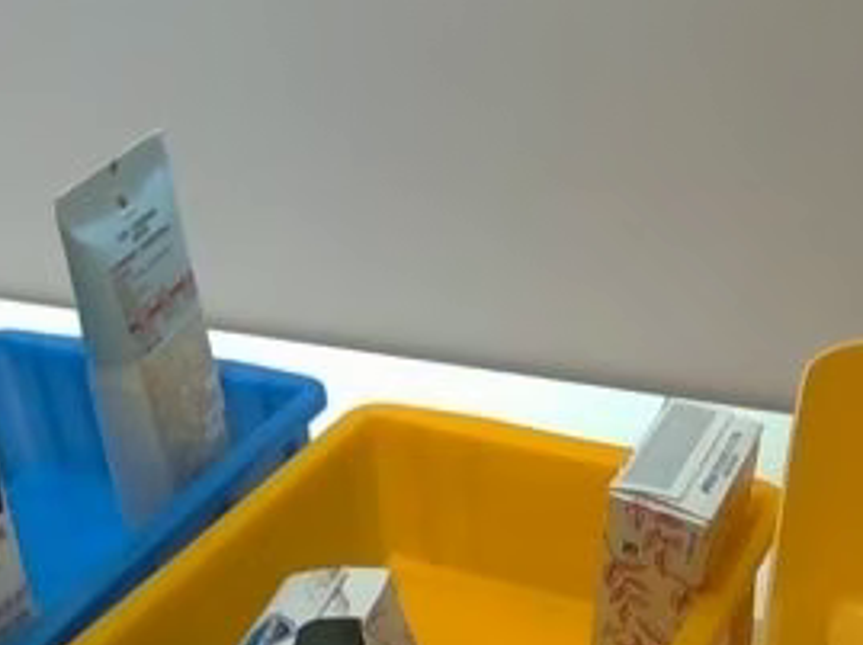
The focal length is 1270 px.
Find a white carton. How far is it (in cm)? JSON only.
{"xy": [681, 489], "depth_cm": 38.9}
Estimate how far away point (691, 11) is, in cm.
56.2
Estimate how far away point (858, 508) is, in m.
0.48
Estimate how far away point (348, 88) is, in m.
0.63
